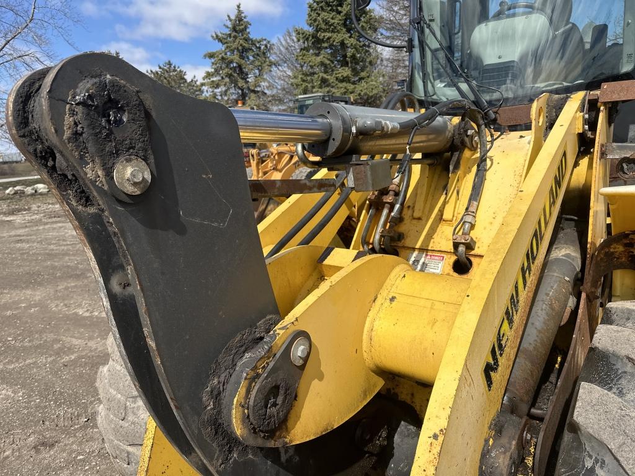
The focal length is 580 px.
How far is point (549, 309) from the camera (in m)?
2.014
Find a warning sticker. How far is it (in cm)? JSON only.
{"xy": [426, 262], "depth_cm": 229.5}
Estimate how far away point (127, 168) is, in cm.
119.8
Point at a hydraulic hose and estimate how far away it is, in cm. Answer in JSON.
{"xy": [302, 220], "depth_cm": 215.2}
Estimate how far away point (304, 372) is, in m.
1.480
